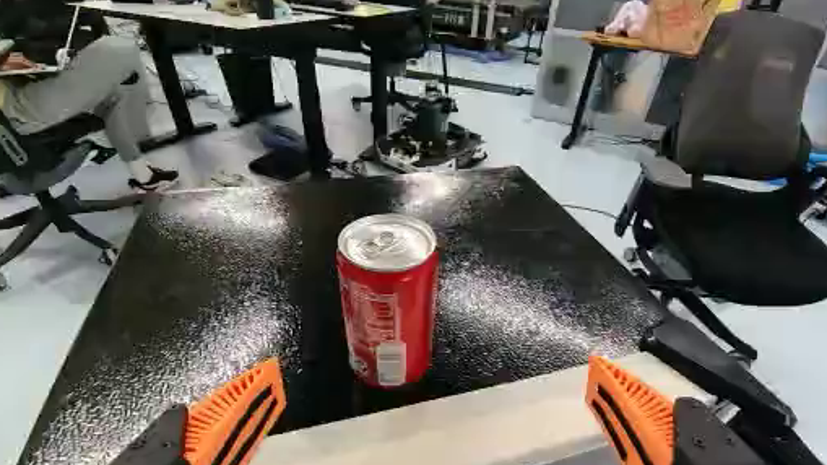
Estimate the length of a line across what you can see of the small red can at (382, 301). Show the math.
Actual size ≈ 5.4 cm
Edges: (342, 301), (434, 301)
Size in pixels = 434 - 342 = 92 px
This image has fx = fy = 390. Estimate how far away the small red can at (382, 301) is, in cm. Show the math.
Depth = focal length × actual size / size in pixels = 390 × 5.4 / 92 = 22.9 cm
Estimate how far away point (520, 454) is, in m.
0.232
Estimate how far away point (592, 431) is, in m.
0.245
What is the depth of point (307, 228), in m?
0.400
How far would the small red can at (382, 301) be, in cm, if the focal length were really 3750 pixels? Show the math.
Depth = focal length × actual size / size in pixels = 3750 × 5.4 / 92 = 220.1 cm
